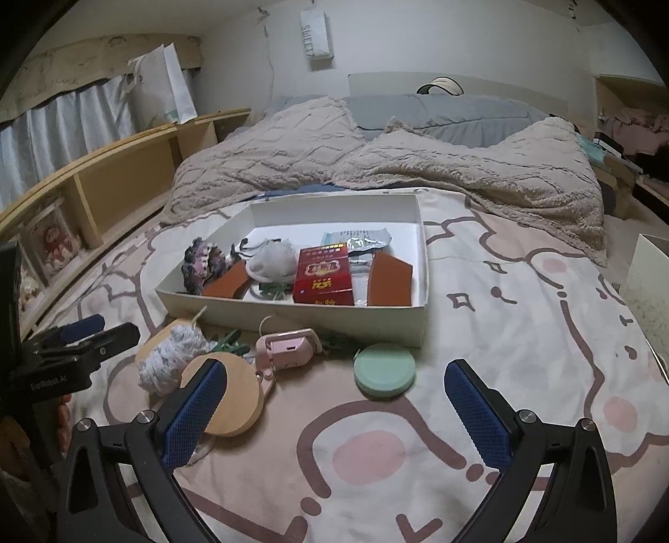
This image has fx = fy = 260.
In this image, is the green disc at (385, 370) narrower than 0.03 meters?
no
